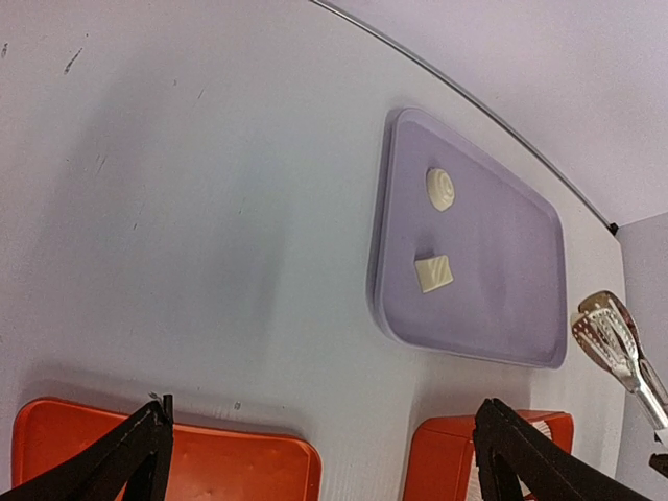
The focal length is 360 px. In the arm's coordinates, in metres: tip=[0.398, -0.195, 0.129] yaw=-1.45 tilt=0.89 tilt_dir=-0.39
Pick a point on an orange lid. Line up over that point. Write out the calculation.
Orange lid: pixel (219, 464)
Where the gripper would land: (219, 386)
Offset right in the image ≈ 0.000 m
Offset up in the image ≈ -0.049 m
Image right, in the arm's axes = (cos(yaw), sin(yaw)) = (cos(-1.45), sin(-1.45)) = (0.121, -0.993)
Image up, in the arm's axes = (-sin(yaw), cos(yaw)) = (0.993, 0.121)
Move = offset right × image right + offset up × image up = 0.000 × (0.121, -0.993) + (-0.049) × (0.993, 0.121) = (-0.049, -0.006) m
New position = tip + move = (0.398, -0.195) + (-0.049, -0.006) = (0.349, -0.201) m
Distance to move = √((-0.049)² + (-0.006)²) = 0.049 m
Lined up to begin with (within 0.02 m)? 0.049 ≥ 0.02, so no
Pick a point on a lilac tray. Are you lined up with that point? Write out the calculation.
Lilac tray: pixel (502, 310)
Where the gripper would land: (219, 386)
Offset right in the image ≈ 0.273 m
Offset up in the image ≈ 0.056 m
Image right, in the arm's axes = (cos(yaw), sin(yaw)) = (cos(-1.45), sin(-1.45)) = (0.121, -0.993)
Image up, in the arm's axes = (-sin(yaw), cos(yaw)) = (0.993, 0.121)
Move = offset right × image right + offset up × image up = 0.273 × (0.121, -0.993) + 0.056 × (0.993, 0.121) = (0.089, -0.264) m
New position = tip + move = (0.398, -0.195) + (0.089, -0.264) = (0.487, -0.459) m
Distance to move = √(0.089² + (-0.264)²) = 0.279 m
Lined up (within 0.02 m)? 0.279 ≥ 0.02, so no
